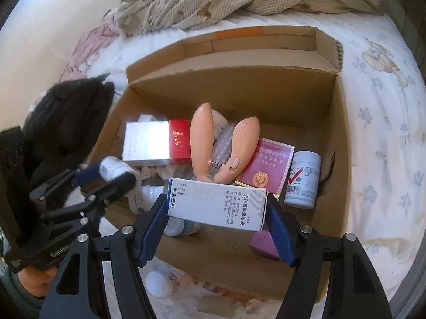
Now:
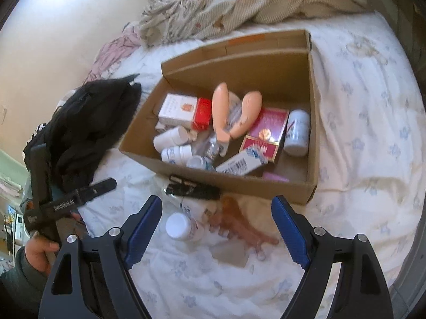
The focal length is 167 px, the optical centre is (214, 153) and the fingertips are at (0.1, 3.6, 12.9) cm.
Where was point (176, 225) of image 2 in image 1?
[156, 286]
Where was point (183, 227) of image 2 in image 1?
[164, 289]
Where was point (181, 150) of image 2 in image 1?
[152, 194]
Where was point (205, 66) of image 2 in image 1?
[182, 75]
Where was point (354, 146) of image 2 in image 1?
[365, 196]
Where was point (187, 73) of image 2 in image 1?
[160, 83]
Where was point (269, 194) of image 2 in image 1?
[259, 273]
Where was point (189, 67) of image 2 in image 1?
[162, 75]
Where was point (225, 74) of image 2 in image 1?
[211, 87]
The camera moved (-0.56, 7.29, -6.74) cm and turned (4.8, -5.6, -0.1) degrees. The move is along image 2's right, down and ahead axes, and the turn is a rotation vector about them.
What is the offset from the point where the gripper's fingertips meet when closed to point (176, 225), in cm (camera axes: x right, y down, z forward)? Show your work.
Same point in image 1: (156, 286)
Lens distortion: too large to triangulate
Depth by eye: about 19.9 cm
Right of the camera: about -5.0 cm
Down from the camera: about 9.5 cm
Offset = (right, down, depth) - fingertips = (-5.0, 9.5, 19.9) - (0.1, 3.6, 12.9) = (-5.1, 5.9, 7.0) cm
Between the fingers? no
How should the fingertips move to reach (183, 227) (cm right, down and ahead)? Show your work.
Same point in image 1: (164, 289)
Lens distortion: too large to triangulate
Depth by eye: about 19.6 cm
Right of the camera: about -3.9 cm
Down from the camera: about 9.6 cm
Offset = (right, down, depth) - fingertips = (-3.9, 9.6, 19.6) - (0.1, 3.6, 12.9) = (-4.0, 6.0, 6.7) cm
Between the fingers? no
